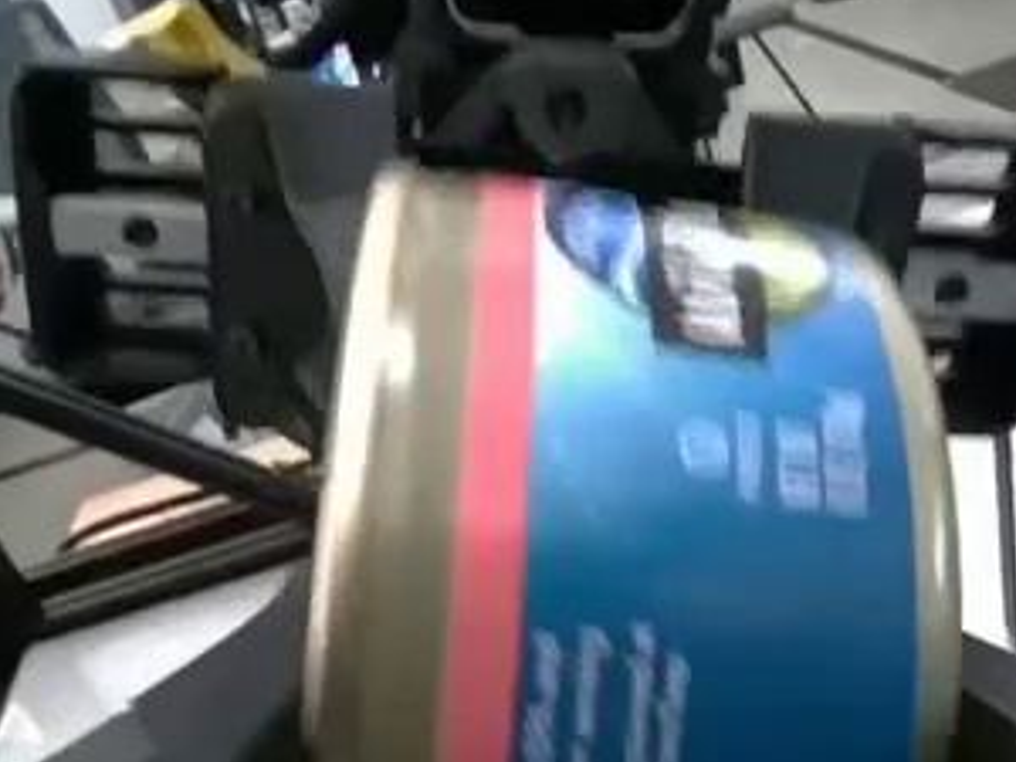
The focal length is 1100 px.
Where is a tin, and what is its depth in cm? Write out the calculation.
Location: (635, 624)
Edges: (316, 595), (958, 642)
Apparent size = sqrt((958 - 316)^2 + (642 - 595)^2) = 644 px
Physical size: about 4.5 cm
Depth = focal length * physical size / apparent size = 1100 * 4.5 / 644 = 7.7 cm
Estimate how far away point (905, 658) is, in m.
0.076
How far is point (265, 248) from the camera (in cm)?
17.6
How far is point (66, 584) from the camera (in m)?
0.736
